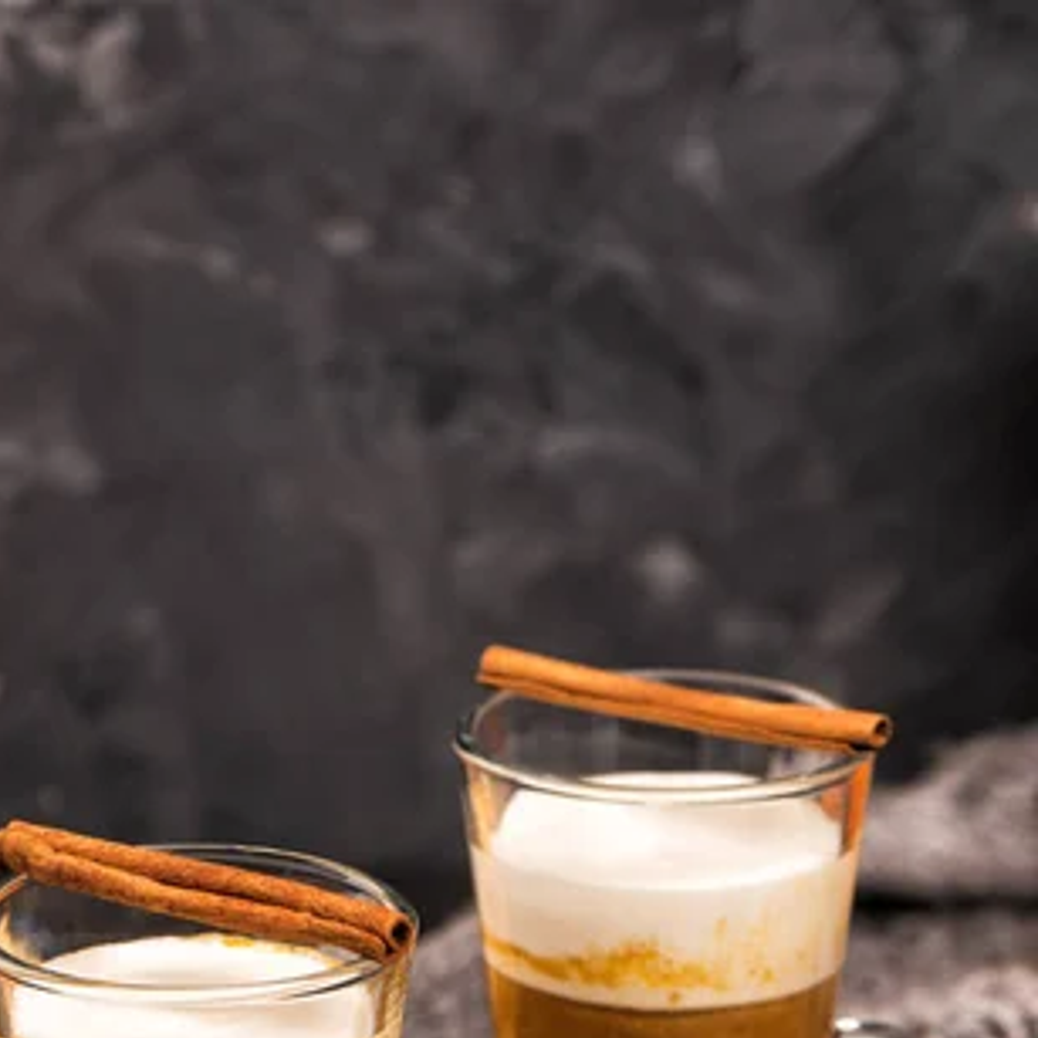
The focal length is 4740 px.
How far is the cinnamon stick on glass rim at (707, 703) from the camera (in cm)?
85.0
